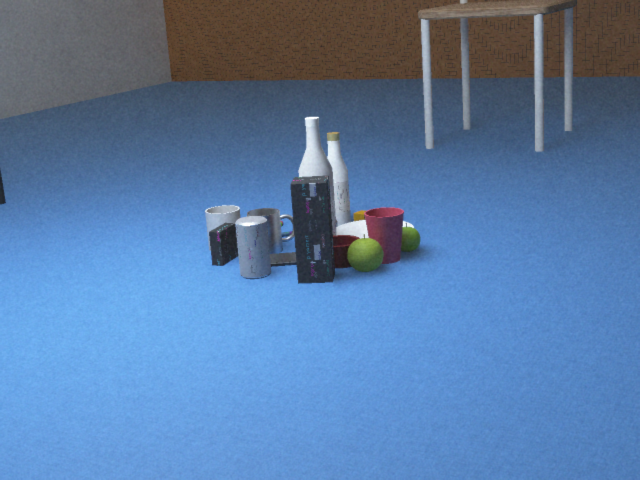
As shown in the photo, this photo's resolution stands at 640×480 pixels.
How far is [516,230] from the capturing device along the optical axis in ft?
7.415

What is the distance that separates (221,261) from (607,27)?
3303 mm

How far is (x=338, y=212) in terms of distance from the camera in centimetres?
237.5

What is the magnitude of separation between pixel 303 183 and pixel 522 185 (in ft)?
3.187

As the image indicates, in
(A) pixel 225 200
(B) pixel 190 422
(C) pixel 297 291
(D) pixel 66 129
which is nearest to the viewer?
(B) pixel 190 422

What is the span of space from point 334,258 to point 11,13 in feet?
11.326

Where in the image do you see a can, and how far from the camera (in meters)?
(253, 247), 2.014 meters

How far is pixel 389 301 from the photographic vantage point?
1.845m

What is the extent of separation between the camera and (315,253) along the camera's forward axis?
77.38 inches

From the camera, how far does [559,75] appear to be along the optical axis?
496.8cm

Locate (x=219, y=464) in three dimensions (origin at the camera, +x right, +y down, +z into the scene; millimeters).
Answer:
(-132, 294, 1275)

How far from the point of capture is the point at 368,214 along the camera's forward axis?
2.099 meters

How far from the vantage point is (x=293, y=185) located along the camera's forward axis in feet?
6.335

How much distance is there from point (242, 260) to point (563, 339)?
71.6cm

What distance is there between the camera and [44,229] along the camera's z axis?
2582 millimetres

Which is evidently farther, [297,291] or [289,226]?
[289,226]

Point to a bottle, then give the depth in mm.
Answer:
(339, 179), 2354 mm

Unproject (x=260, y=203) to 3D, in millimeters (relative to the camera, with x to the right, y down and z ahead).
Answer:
(-165, -101, 2703)

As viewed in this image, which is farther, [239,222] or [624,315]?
[239,222]
